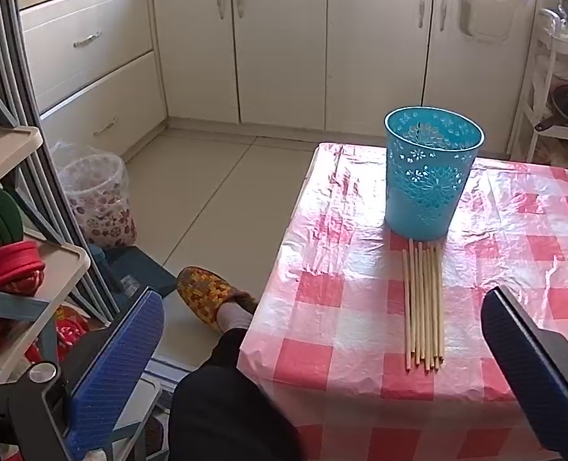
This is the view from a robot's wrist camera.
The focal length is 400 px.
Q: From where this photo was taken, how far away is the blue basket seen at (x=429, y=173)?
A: ~46.3 centimeters
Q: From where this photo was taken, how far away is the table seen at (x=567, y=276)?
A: ~45.8 centimeters
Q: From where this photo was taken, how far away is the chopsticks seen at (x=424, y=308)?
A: ~45.2 centimeters
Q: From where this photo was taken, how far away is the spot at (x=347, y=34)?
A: ~126.4 centimeters
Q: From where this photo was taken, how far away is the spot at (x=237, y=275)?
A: ~110.6 centimeters
